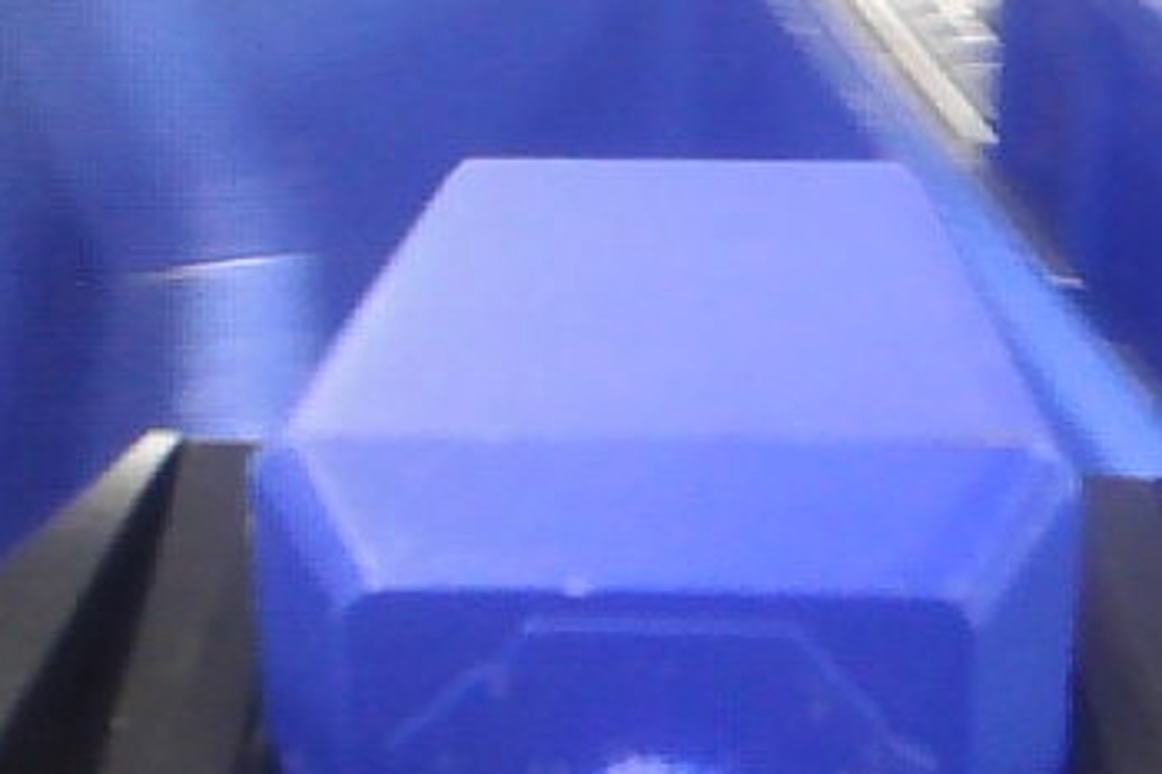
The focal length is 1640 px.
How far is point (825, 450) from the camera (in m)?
0.09
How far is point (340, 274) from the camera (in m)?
0.77
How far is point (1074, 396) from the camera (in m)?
0.41
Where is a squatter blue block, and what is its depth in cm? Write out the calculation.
Location: (665, 499)
Endpoints: (263, 626), (1070, 626)
Size in pixels = 1070 - 263 = 807 px
True size ~ 4.1 cm
Depth = focal length * true size / size in pixels = 1640 * 4.1 / 807 = 8.3 cm
